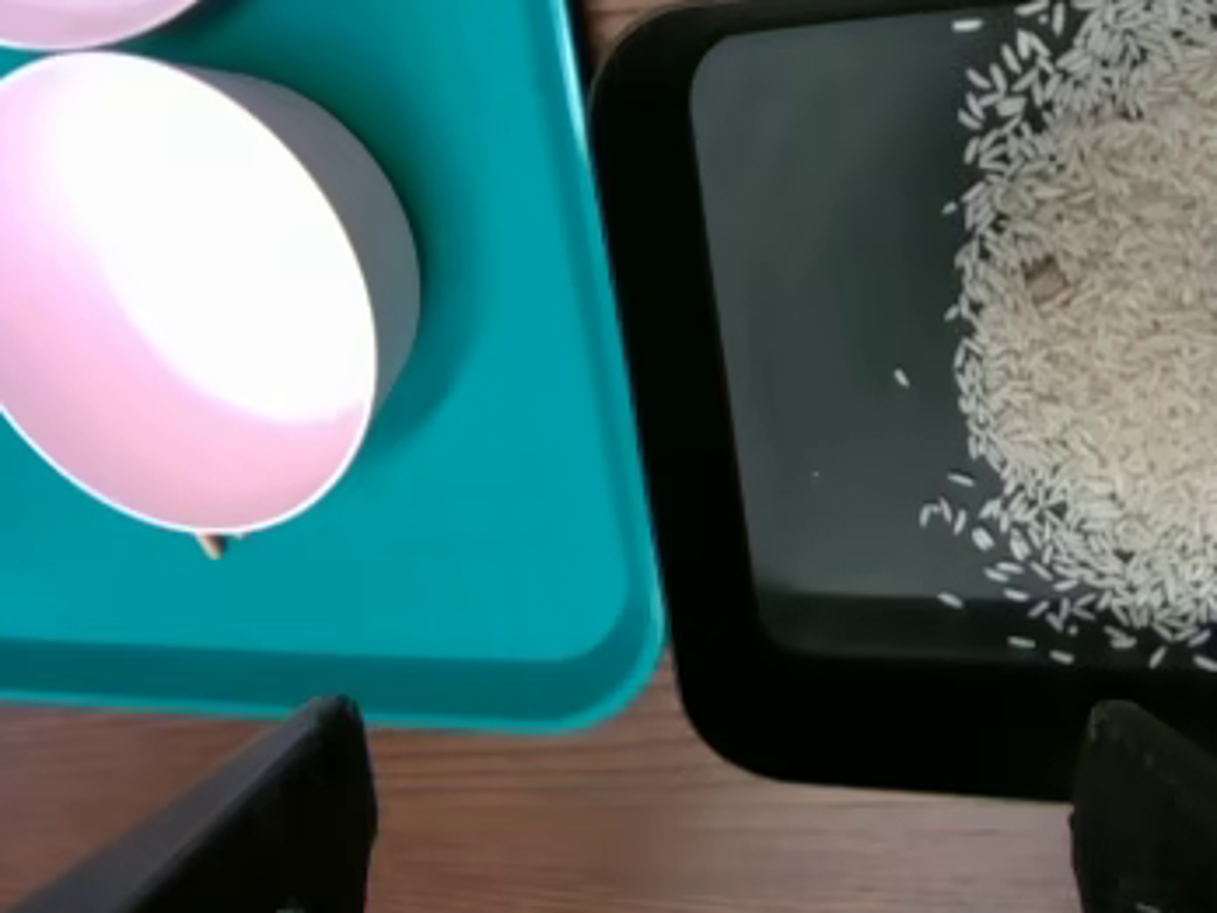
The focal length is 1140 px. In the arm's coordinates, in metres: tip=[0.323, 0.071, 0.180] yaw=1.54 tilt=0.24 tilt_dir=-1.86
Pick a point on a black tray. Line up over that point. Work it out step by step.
Black tray: at (778, 138)
Going straight down, the gripper lands at: (906, 218)
Offset right in the image ≈ -0.031 m
Offset up in the image ≈ 0.017 m
Image right, in the arm's axes = (cos(yaw), sin(yaw)) = (cos(1.54), sin(1.54)) = (0.031, 1.000)
Image up, in the arm's axes = (-sin(yaw), cos(yaw)) = (-1.000, 0.031)
Move = offset right * image right + offset up * image up = -0.031 * (0.031, 1.000) + 0.017 * (-1.000, 0.031) = (-0.018, -0.030) m
New position = tip + move = (0.323, 0.071) + (-0.018, -0.030) = (0.305, 0.041) m
Distance to move = sqrt((-0.018)^2 + (-0.030)^2) = 0.035 m
Already lined up (within 0.02 m)? 0.035 >= 0.02, so no
